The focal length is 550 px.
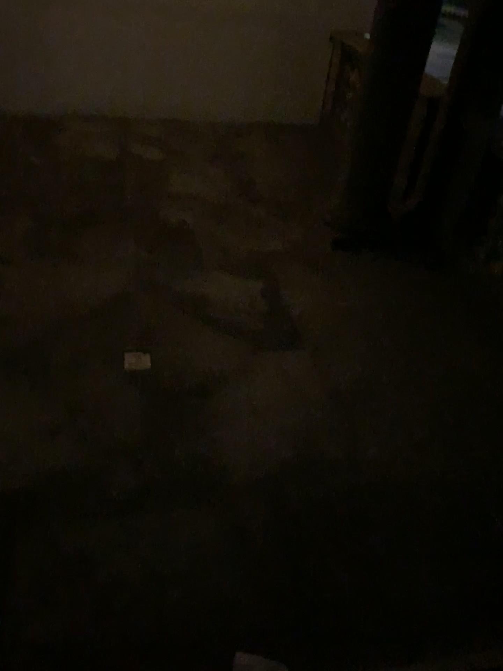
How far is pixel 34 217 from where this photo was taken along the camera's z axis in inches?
165

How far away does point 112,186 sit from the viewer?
474 cm

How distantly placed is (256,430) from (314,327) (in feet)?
3.11

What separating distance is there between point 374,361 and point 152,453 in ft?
4.62

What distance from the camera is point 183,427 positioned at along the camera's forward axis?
266 centimetres

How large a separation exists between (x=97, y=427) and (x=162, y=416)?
310mm

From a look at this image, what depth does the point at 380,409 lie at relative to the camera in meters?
2.90

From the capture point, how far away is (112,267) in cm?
374

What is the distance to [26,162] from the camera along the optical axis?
4.93 m

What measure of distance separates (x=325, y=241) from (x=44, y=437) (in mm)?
2666

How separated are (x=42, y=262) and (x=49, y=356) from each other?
3.33ft

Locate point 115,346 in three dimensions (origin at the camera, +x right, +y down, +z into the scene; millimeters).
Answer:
(-754, 98, 3086)

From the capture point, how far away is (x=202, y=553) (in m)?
2.14

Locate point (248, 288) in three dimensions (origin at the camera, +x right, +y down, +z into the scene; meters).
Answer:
(-0.01, -0.27, 3.70)

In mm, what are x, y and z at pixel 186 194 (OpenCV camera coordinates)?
(-557, -1159, 4781)

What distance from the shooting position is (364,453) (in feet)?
8.68

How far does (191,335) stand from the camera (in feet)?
10.6
